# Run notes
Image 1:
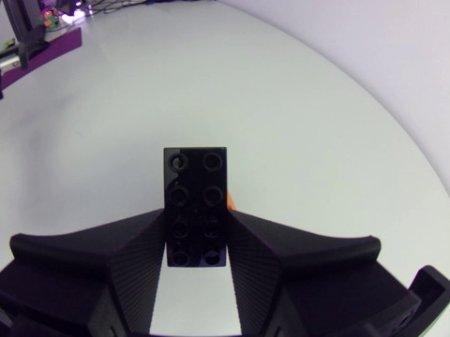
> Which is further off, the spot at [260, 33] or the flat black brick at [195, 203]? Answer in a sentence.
The spot at [260, 33] is the more distant one.
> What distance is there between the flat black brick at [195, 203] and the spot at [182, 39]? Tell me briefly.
Around 18.7 inches, point to point.
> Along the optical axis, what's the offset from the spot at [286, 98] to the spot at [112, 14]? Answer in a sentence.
The gap is 10.2 inches.
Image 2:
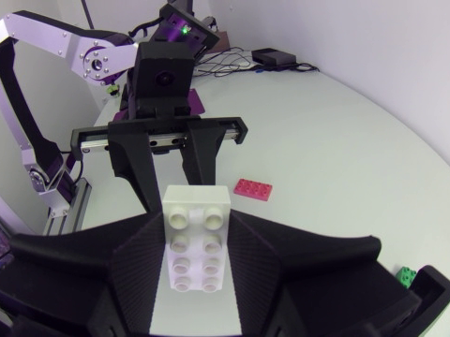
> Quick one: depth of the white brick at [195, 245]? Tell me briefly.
Around 4.1 inches.
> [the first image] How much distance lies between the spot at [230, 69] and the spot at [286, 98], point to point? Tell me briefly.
4.7 inches
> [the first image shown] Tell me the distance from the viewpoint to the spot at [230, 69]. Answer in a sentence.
The depth is 14.5 inches.
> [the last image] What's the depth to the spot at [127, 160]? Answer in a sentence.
Its depth is about 5.6 inches.
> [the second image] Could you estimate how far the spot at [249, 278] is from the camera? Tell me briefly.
2.7 inches from the camera.
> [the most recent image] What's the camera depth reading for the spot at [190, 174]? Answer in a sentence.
Its depth is about 7.2 inches.
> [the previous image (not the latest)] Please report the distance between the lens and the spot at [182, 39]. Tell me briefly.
Roughly 17.2 inches from the viewpoint.
